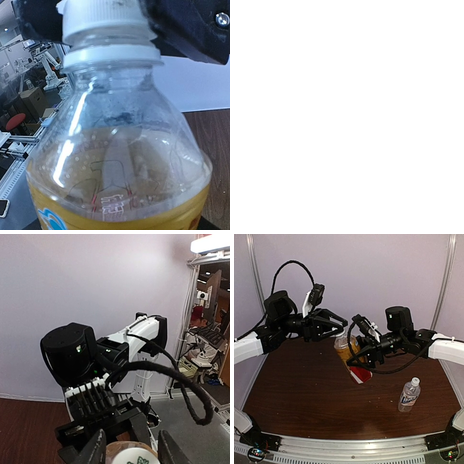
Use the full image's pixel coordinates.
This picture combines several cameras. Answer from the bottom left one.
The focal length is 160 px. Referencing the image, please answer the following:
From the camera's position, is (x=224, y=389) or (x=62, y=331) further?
(x=224, y=389)

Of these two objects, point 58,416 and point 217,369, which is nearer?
point 58,416

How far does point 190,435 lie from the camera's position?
56.8 centimetres

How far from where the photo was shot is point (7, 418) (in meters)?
0.56

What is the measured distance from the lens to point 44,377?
0.74 m

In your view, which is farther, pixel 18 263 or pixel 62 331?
pixel 18 263

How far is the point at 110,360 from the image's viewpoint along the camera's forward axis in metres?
0.27

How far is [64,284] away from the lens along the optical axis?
24.62 inches

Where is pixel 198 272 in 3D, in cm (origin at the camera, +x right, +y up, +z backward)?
(40.3, 38.1, -65.5)

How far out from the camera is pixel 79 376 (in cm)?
20.5

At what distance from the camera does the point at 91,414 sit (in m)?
0.10

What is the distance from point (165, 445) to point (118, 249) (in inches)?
28.20

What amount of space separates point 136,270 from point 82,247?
25.5 centimetres

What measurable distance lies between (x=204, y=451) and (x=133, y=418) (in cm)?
55.9

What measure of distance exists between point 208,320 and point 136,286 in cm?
36.4

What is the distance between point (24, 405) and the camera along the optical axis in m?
0.66

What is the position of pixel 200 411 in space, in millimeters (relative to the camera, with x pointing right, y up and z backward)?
(451, -330, -726)
